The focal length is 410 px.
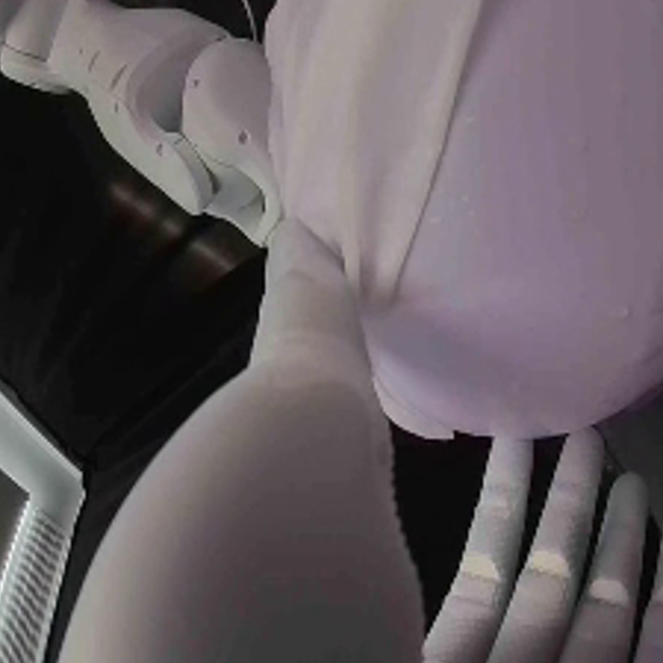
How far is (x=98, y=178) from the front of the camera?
1025 mm

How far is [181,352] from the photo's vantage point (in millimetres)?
1262

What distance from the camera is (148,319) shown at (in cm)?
120.8

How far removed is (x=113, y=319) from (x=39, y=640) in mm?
846

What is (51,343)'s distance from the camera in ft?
3.896

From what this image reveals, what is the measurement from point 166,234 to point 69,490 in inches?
33.28

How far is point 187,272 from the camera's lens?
3.836 feet

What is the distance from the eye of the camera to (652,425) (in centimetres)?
19.0

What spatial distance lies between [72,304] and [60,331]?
3.83 inches

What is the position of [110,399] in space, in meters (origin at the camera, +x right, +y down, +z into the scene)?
(-0.768, 0.146, 1.294)

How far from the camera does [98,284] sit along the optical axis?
44.85 inches

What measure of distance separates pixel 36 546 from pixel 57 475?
23.7 centimetres

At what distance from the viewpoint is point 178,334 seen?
1238mm

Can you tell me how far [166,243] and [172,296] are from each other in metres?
0.132

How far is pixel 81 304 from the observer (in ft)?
3.791

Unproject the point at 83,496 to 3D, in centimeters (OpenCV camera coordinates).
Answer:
(-95.4, 43.2, 132.3)

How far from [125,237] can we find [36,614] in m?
0.971

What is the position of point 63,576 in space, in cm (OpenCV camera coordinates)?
(-95.5, 59.2, 111.3)
